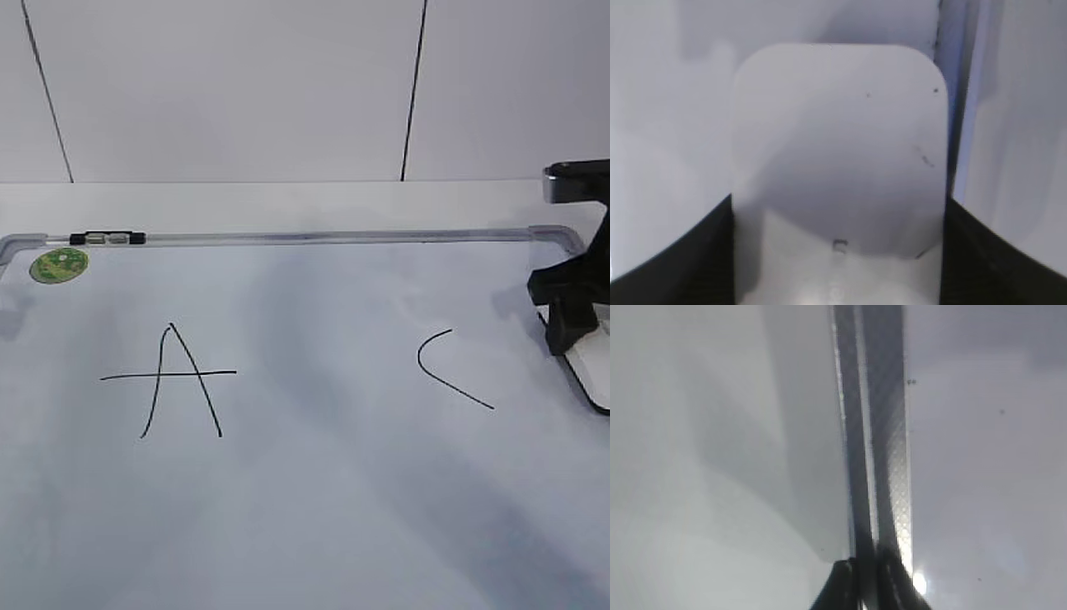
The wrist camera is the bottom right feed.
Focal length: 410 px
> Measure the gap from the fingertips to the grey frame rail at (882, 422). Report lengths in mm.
53
